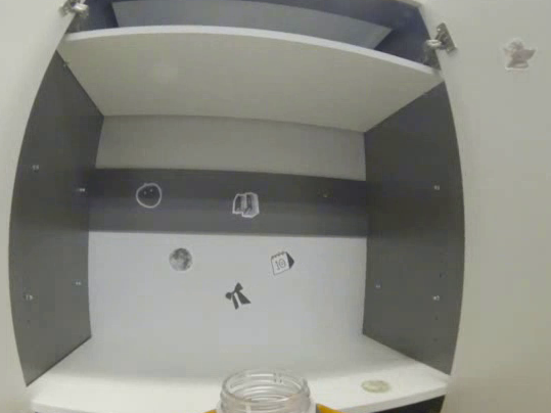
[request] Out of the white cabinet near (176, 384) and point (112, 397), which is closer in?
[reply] point (112, 397)
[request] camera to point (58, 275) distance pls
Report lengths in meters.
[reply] about 0.360 meters
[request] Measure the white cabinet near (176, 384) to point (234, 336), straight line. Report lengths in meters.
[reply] about 0.221 meters
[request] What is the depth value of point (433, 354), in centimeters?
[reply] about 36.0 centimeters
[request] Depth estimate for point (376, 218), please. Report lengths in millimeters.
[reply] about 575 millimeters
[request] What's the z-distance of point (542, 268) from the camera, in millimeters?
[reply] about 220 millimeters
